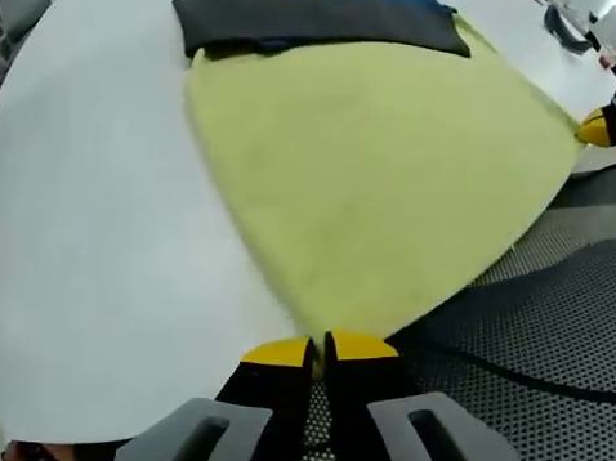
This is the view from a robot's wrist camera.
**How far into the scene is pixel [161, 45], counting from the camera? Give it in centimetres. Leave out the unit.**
18.6

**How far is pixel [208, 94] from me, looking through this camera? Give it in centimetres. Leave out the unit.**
16.7

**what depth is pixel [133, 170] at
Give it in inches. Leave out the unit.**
5.8

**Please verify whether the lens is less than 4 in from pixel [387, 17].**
no

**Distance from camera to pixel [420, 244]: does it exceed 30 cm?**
no

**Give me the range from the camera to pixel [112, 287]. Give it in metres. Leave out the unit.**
0.126

